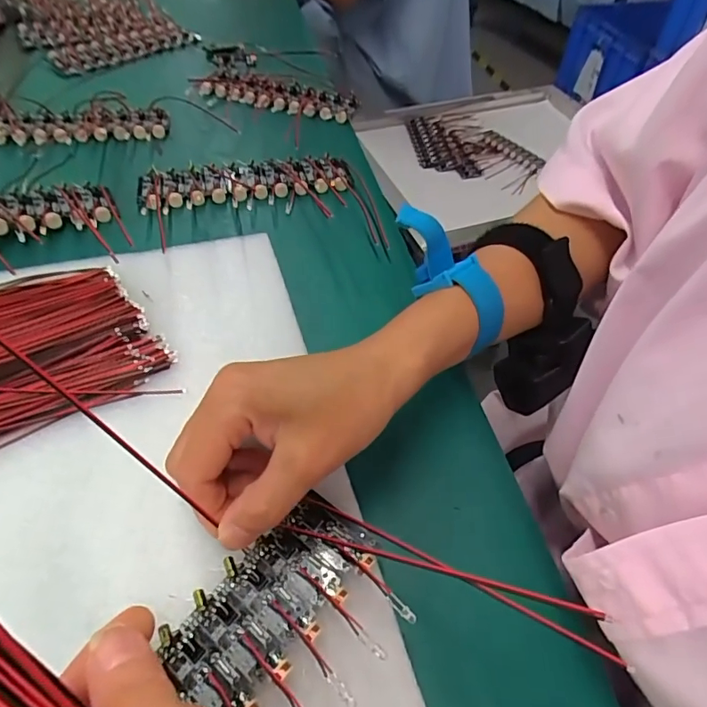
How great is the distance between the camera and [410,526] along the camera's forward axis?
0.226 m

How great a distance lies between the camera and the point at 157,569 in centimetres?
20.0

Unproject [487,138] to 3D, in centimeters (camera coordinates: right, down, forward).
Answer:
(26.1, -41.9, 97.1)

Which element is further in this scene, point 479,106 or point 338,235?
point 479,106

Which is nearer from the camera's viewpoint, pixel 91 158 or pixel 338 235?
pixel 338 235

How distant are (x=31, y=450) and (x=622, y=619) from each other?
253mm

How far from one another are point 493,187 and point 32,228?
75.3 cm

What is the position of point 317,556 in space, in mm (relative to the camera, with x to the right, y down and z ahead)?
(-15, 83, 203)

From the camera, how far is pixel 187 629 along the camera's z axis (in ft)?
0.609

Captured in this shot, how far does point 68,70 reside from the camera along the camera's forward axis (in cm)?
51.4

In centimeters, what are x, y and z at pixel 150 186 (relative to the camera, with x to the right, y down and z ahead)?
(-15.7, -12.9, 38.3)

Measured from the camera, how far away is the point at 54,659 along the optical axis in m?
0.178

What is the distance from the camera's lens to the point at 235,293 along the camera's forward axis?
30.4 centimetres

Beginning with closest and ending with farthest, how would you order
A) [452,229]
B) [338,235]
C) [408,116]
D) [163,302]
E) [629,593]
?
[629,593]
[163,302]
[338,235]
[452,229]
[408,116]

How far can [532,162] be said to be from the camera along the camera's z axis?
93.0cm

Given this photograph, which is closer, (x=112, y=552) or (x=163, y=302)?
(x=112, y=552)

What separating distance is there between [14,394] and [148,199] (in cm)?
18.4

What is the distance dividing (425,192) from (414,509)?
2.351 ft

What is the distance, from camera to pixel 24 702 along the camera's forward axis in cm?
11.7

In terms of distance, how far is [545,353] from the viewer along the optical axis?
0.882ft

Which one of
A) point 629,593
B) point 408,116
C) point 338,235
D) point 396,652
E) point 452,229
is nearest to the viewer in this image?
point 629,593

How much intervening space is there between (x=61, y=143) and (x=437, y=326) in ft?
1.223

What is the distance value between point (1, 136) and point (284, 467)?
0.414 meters
